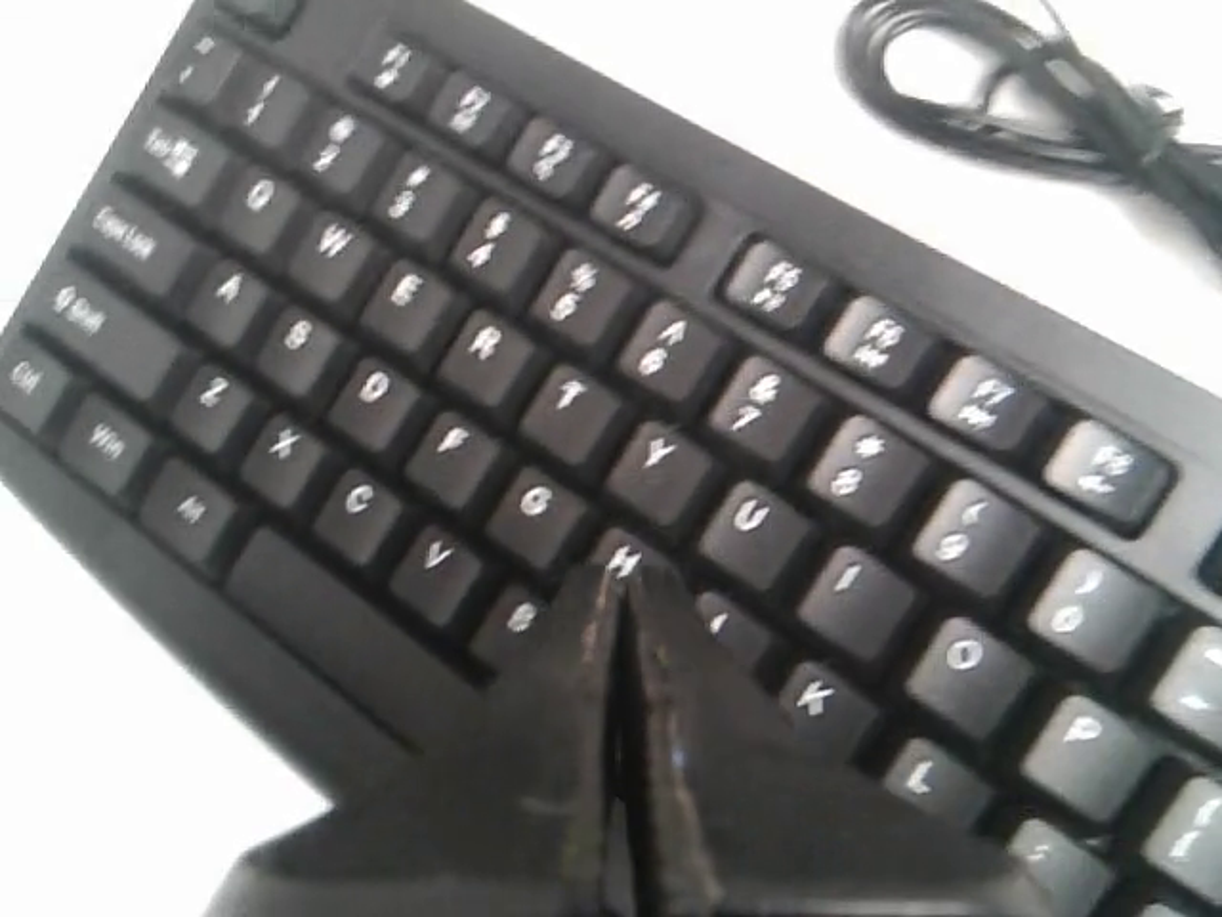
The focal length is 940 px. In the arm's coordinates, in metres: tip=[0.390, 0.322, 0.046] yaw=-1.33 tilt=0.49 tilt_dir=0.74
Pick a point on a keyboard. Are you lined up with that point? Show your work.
Keyboard: at (405, 323)
Spot straight below the gripper: (672, 637)
Offset right in the image ≈ -0.051 m
Offset up in the image ≈ 0.055 m
Image right, in the arm's axes = (cos(yaw), sin(yaw)) = (cos(-1.33), sin(-1.33)) = (0.238, -0.971)
Image up, in the arm's axes = (-sin(yaw), cos(yaw)) = (0.971, 0.238)
Move = offset right · image right + offset up · image up = -0.051 · (0.238, -0.971) + 0.055 · (0.971, 0.238) = (0.041, 0.063) m
Goal = tip + move = (0.390, 0.322) + (0.041, 0.063) = (0.431, 0.385) m
Distance to move = √(0.041² + 0.063²) = 0.075 m
Lined up (within 0.02 m)? 0.075 ≥ 0.02, so no
